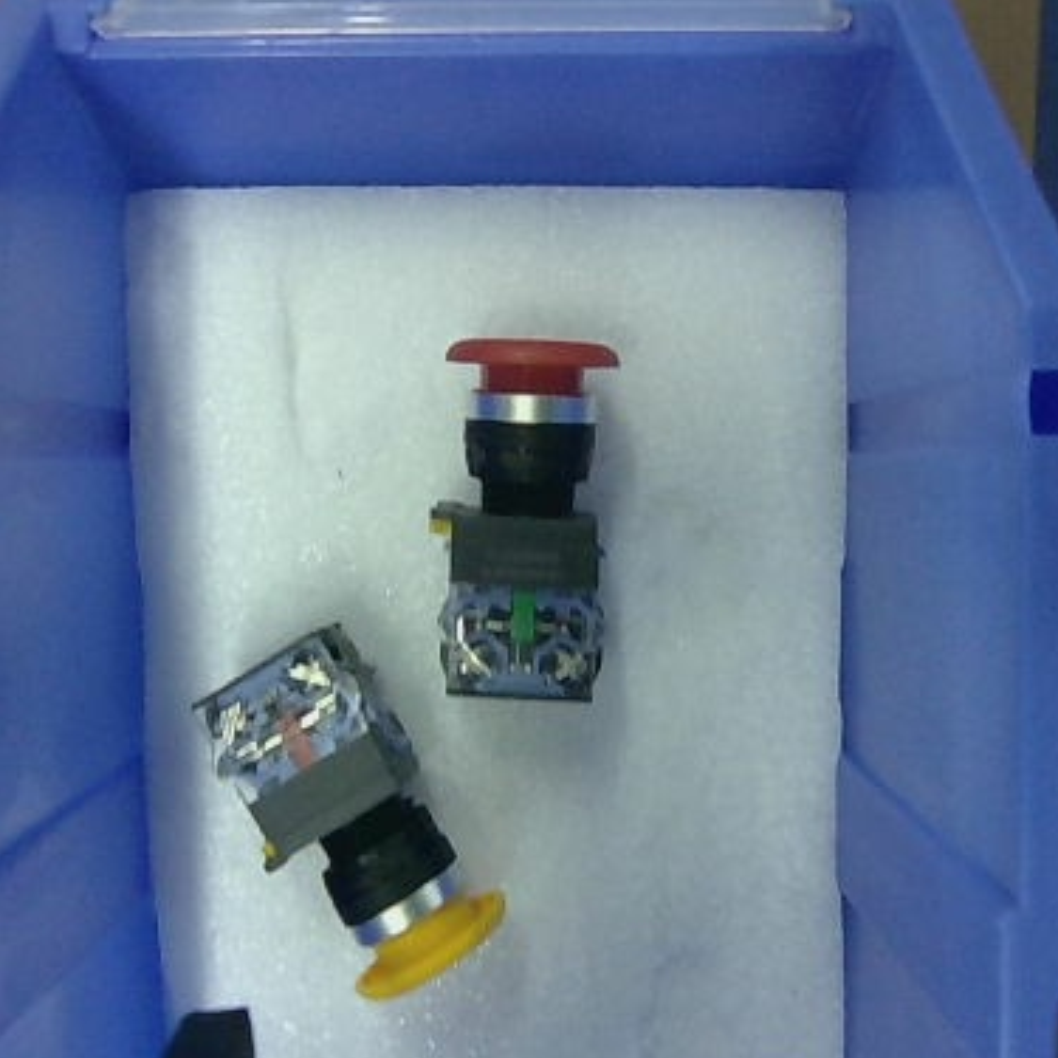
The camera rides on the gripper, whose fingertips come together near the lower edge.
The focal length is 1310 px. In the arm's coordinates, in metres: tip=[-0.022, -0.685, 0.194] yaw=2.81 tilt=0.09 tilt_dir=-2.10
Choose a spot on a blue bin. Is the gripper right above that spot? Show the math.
Blue bin: at (791, 66)
Where the gripper would land: (589, 786)
Error right in the image ≈ 0.044 m
Error up in the image ≈ 0.159 m
Image right, in the arm's axes = (cos(yaw), sin(yaw)) = (cos(2.81), sin(2.81)) = (-0.946, 0.326)
Image up, in the arm's axes = (-sin(yaw), cos(yaw)) = (-0.326, -0.946)
Move = error right * image right + error up * image up = 0.044 * (-0.946, 0.326) + 0.159 * (-0.326, -0.946) = (-0.093, -0.136) m
Goal = tip + move = (-0.022, -0.685) + (-0.093, -0.136) = (-0.115, -0.821) m
Distance to move = sqrt((-0.093)^2 + (-0.136)^2) = 0.165 m
Lined up (within 0.02 m)? 0.165 >= 0.02, so no
